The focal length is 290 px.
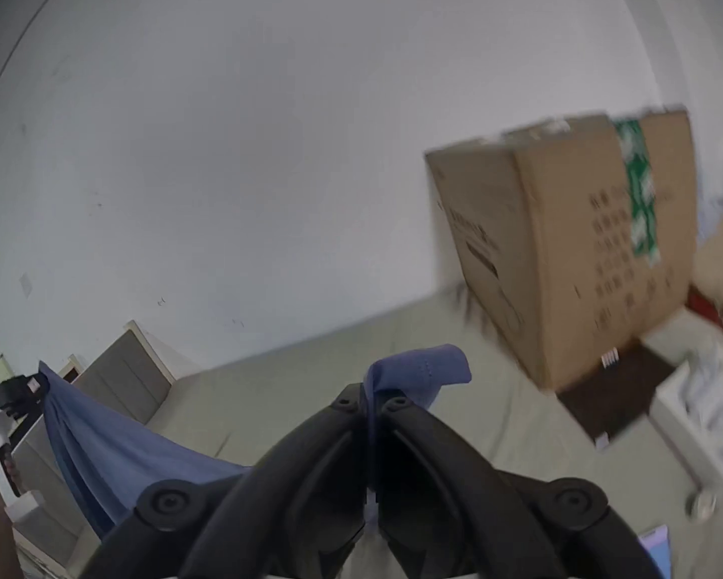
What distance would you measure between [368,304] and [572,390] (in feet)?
2.537

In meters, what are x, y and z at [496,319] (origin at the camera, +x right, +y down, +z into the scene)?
(0.378, 0.090, 0.743)

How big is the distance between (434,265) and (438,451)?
1.019 metres

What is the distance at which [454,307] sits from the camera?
939 mm

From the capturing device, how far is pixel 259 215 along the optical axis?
3.175 ft

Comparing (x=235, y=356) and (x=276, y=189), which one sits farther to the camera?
(x=235, y=356)

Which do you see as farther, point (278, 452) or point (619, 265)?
point (619, 265)

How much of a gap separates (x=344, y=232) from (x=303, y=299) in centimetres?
30.9

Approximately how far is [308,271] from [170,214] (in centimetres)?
62.2

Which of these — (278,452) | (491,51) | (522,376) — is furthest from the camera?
(491,51)

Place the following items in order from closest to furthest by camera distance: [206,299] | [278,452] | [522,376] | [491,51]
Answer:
[278,452]
[522,376]
[491,51]
[206,299]

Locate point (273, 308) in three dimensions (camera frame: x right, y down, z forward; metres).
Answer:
(-0.355, 0.079, 1.117)

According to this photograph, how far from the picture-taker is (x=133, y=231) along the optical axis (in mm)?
984

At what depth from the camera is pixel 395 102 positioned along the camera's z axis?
2.649 ft

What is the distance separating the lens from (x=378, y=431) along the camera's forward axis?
0.090 metres

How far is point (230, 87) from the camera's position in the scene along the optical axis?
0.771 meters

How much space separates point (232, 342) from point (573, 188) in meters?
1.302

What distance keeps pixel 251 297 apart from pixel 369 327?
1.607 feet

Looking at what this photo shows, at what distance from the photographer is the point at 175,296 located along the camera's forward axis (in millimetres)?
1105

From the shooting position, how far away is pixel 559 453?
0.383 m

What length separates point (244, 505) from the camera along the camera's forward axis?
0.154ft

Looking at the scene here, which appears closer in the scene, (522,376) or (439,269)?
(522,376)

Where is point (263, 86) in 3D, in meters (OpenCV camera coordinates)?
(-0.343, -0.690, 0.777)
